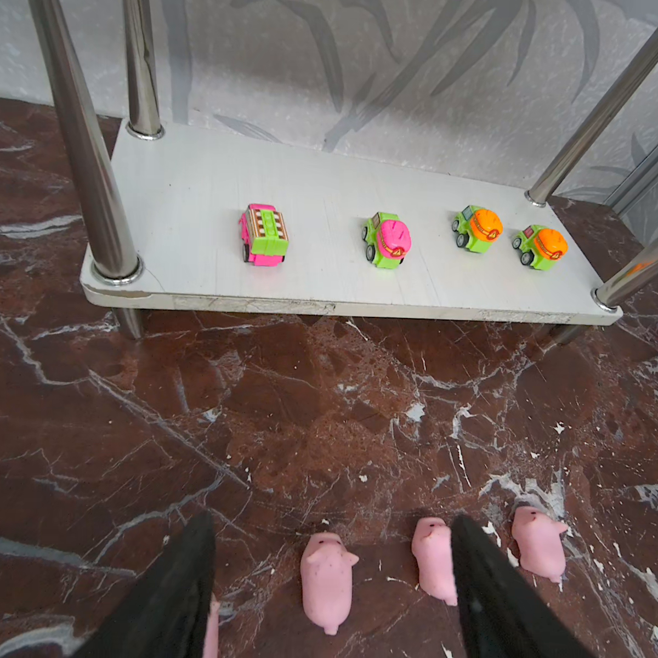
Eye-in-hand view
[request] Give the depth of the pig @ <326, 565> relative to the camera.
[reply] 22.1cm
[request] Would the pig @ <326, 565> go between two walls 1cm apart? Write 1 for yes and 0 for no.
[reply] 0
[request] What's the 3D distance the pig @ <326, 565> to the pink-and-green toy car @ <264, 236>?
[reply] 20.0cm
